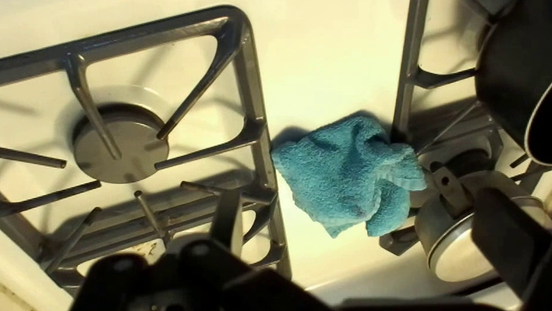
Question: Looking at this photo, what's the depth of the blue towel near <341, 171>? [inches]
Answer: about 18.3 inches

Question: Between the blue towel near <341, 171> and the stove near <323, 34>, how far is it? [inches]
Answer: about 6.3 inches

Question: what depth is the stove near <323, 34> at
[inches]
Answer: about 14.2 inches

Question: Which sits in front relative to the camera, the surface at <72, 249> or the surface at <167, 64>?
Answer: the surface at <167, 64>

Question: From the camera, how far is the surface at <216, 174>? [inches]
Answer: about 18.5 inches

Question: How far from the camera would you say the surface at <279, 71> is? [inches]
Answer: about 14.8 inches

